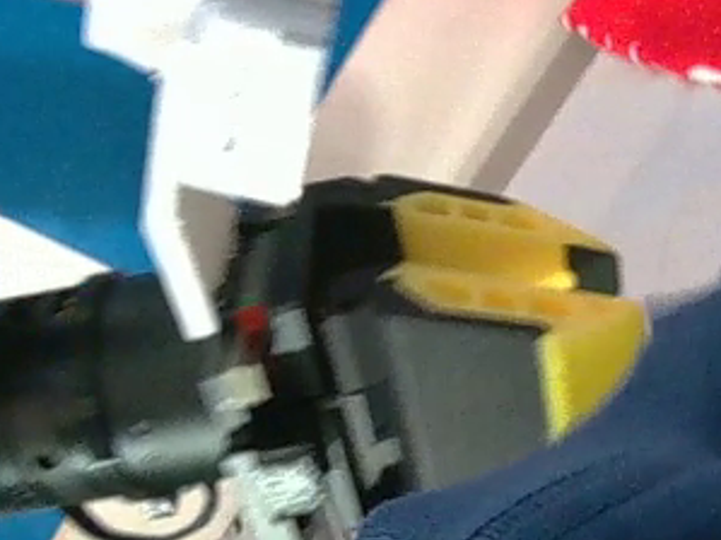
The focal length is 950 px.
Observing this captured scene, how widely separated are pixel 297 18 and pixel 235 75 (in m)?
0.017

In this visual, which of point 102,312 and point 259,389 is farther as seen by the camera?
point 102,312

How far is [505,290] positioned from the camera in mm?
215

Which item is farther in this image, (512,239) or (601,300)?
(512,239)

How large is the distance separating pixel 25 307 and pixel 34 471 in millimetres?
40

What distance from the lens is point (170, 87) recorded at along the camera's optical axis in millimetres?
196

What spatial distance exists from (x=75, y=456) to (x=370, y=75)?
493 millimetres

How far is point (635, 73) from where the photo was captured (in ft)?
1.977

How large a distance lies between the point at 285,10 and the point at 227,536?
2.178 feet

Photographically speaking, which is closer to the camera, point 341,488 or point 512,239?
point 341,488

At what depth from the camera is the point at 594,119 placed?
0.620 meters

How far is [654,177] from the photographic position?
53.7 cm

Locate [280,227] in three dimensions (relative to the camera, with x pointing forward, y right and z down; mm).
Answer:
(237, -19, -10)

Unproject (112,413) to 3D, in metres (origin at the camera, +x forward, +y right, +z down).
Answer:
(0.227, -0.058, 0.034)

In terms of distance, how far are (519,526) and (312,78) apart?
116 mm

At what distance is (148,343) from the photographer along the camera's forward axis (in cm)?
22.9

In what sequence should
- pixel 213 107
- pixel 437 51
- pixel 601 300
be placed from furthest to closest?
pixel 437 51
pixel 601 300
pixel 213 107

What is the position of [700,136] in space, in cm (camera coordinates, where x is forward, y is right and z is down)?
(52.1, 18.9, -7.4)

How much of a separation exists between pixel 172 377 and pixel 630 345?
10.7 centimetres

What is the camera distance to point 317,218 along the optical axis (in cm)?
24.0

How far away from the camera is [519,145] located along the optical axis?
69.5cm

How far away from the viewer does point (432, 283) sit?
0.695 ft

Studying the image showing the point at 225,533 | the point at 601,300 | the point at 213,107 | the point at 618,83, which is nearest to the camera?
the point at 213,107
